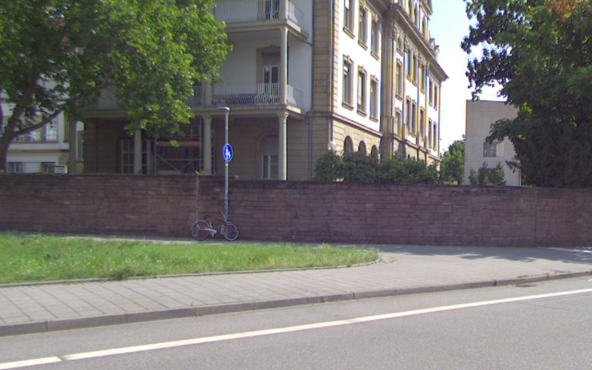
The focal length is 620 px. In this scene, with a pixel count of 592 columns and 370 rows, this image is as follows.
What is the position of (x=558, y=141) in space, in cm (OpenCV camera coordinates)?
(1056, -169, 2404)

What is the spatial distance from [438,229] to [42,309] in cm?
1645

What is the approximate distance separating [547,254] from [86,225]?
17222 mm

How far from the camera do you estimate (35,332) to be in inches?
318

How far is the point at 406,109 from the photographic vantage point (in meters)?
50.4

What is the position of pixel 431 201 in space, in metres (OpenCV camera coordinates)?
(5.10, 0.61, 22.84)

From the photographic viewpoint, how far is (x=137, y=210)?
958 inches

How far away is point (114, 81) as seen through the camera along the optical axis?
87.2 feet

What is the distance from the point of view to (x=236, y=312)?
9.51 m

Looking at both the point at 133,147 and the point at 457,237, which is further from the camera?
the point at 133,147

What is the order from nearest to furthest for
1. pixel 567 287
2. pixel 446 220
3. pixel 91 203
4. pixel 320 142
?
1. pixel 567 287
2. pixel 446 220
3. pixel 91 203
4. pixel 320 142

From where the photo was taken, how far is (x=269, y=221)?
75.8 ft

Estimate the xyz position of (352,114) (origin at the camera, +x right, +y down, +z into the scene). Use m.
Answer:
(3.62, -4.26, 39.12)

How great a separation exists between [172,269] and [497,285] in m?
6.75

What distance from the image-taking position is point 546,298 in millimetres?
10595

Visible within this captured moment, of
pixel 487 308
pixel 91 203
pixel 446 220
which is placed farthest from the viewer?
pixel 91 203

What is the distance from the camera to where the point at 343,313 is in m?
9.21

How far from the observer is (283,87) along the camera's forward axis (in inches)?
1303

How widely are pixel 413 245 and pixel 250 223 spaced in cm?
611

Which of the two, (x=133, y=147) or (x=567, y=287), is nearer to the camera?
(x=567, y=287)

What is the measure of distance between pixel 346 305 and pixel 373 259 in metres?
5.86

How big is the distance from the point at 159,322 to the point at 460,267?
27.9 ft

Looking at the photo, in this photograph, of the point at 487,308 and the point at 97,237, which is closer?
the point at 487,308
